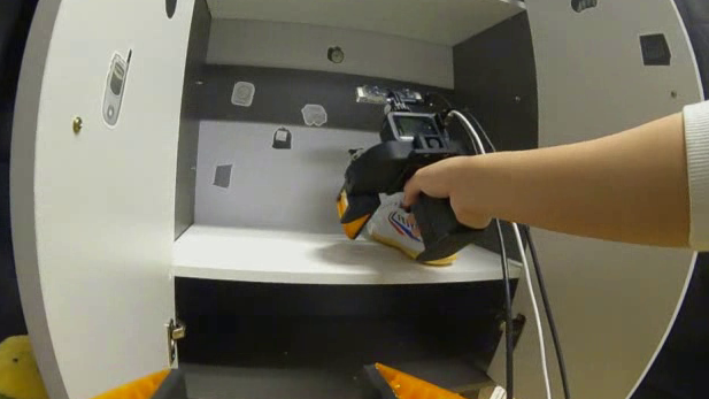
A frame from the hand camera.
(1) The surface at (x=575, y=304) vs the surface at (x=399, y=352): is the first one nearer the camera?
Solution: yep
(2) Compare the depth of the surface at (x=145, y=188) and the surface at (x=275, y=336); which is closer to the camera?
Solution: the surface at (x=145, y=188)
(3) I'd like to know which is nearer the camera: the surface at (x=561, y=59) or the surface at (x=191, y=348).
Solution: the surface at (x=561, y=59)
